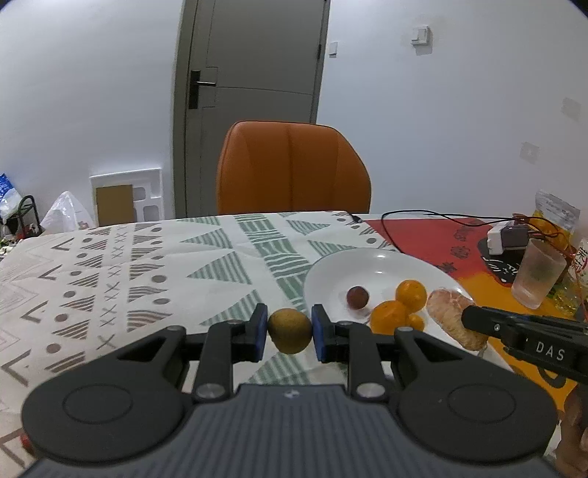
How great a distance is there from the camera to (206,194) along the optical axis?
160.3 centimetres

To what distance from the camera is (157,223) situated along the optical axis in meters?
0.430

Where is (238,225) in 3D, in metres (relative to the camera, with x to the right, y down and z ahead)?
(-0.088, -0.034, 0.450)

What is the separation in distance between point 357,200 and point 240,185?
0.359m

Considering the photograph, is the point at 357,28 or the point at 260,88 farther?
the point at 260,88

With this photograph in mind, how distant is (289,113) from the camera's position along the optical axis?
1.550 m

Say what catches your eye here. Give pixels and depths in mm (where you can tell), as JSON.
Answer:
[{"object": "white plate", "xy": [330, 272], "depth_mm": 310}, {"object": "frosted cup", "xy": [536, 274]}, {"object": "dark reddish fruit", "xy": [357, 297], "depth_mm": 284}, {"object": "tablecloth", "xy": [110, 272], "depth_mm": 297}, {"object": "orange chair", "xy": [291, 169], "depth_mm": 770}, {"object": "small brown-green round fruit", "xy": [290, 331], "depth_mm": 127}]

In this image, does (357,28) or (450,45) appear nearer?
(450,45)

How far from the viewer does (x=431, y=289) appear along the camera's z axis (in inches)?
12.13

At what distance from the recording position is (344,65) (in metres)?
1.260

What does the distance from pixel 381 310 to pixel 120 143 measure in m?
1.592

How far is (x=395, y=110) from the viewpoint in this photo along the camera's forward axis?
3.273ft

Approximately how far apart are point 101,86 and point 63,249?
4.374 ft

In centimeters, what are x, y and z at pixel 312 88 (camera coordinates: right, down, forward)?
(13.7, -99.2, 151.6)

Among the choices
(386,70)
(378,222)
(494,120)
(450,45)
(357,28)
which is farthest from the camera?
(357,28)

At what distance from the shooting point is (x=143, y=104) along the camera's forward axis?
3.958ft

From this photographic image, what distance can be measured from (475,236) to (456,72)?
593 mm

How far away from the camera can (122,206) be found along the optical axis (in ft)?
4.489
